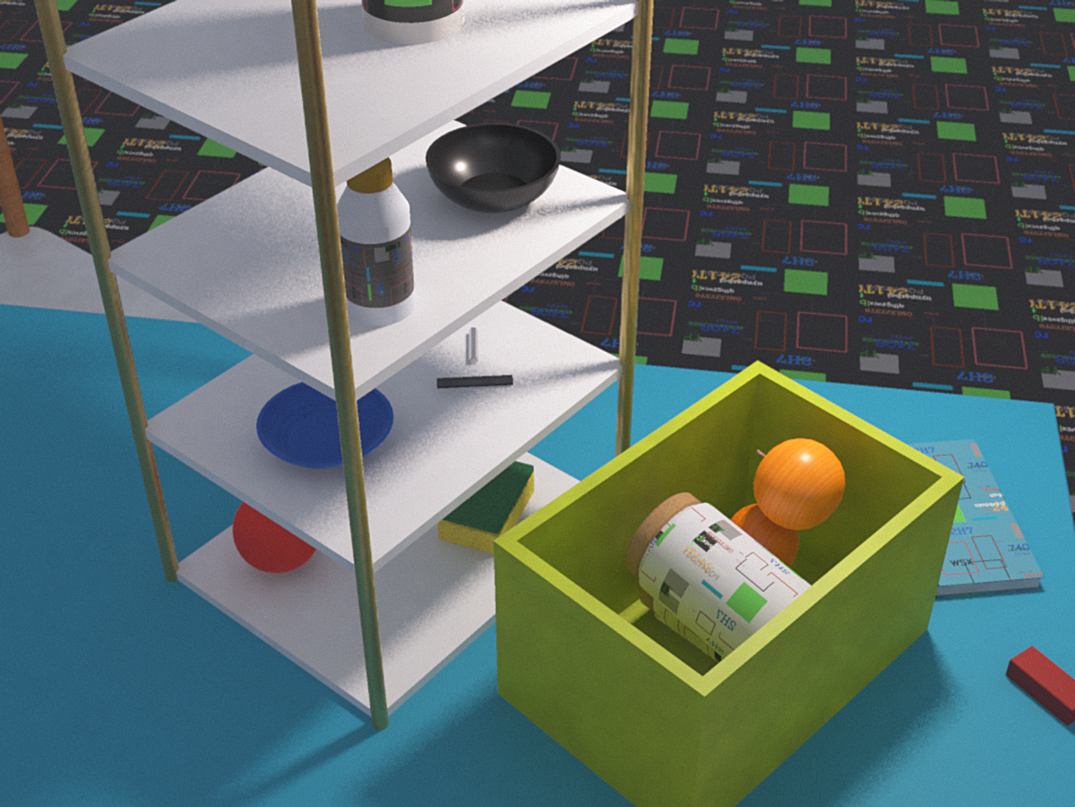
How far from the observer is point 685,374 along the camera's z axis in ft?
4.956

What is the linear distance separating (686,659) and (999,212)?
1.948 meters

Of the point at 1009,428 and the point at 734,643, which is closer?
the point at 734,643

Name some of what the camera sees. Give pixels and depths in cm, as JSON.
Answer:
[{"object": "block", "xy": [1044, 682], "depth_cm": 118.1}, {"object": "jar", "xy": [709, 572], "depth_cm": 110.0}]

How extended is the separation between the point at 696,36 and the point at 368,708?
2613 millimetres

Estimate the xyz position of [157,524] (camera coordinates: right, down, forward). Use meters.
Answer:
(-0.314, 0.100, 1.248)

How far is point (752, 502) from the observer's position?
132.4 cm

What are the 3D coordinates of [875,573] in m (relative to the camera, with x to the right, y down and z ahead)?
(0.246, 0.124, 1.101)

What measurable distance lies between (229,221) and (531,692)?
16.62 inches

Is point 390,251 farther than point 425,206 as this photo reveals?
No

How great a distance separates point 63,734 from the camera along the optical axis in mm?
1168

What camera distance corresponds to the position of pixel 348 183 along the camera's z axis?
0.969 meters

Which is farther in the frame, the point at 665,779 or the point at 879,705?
the point at 879,705

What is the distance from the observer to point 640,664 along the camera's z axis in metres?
1.020

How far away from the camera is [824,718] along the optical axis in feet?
3.836

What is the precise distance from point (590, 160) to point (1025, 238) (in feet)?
2.821

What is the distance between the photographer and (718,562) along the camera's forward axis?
1.102 m

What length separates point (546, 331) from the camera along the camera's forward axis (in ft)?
4.211
